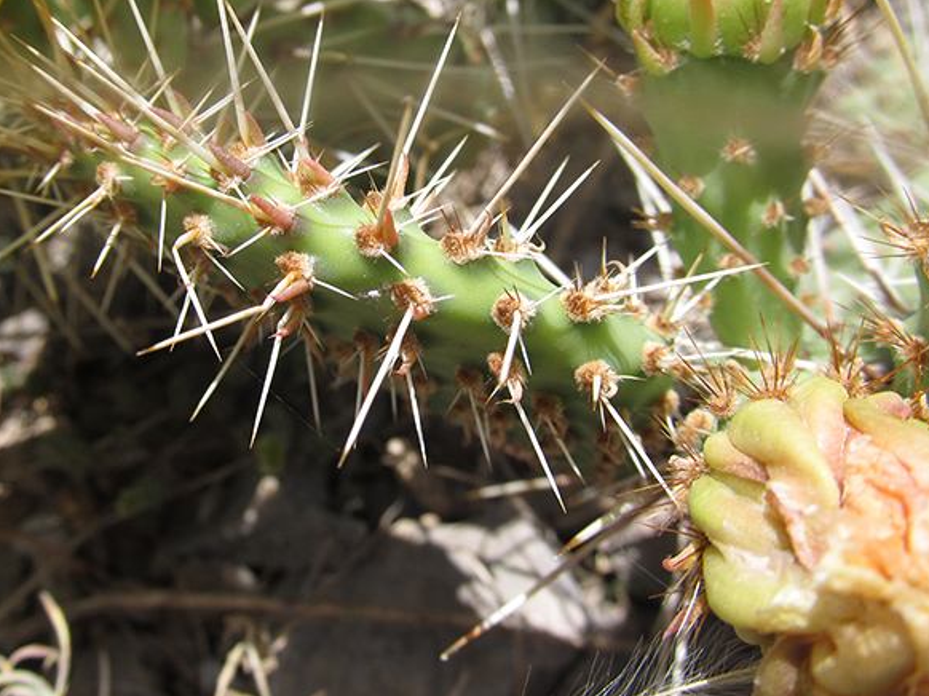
The longest visible dimension of the cactus at (351, 270) is 6.5 cm.
